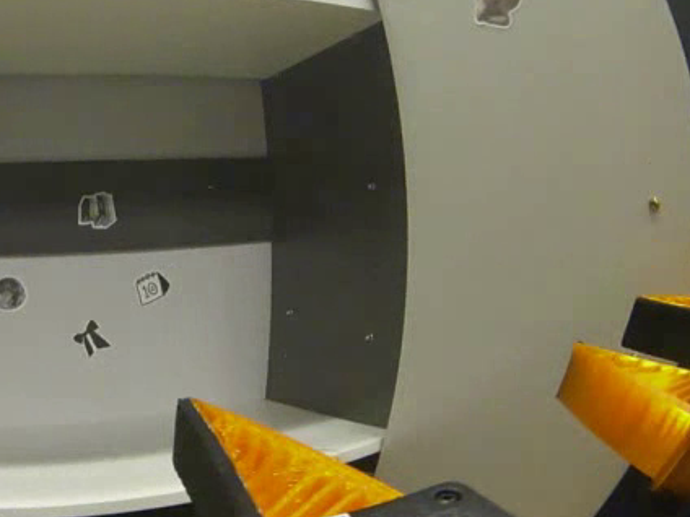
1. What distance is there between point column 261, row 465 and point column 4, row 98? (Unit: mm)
494
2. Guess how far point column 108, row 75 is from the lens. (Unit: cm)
47
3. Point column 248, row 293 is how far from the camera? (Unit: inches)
24
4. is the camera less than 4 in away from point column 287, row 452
Nope.
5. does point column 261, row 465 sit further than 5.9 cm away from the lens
Yep.
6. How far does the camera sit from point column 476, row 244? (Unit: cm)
36
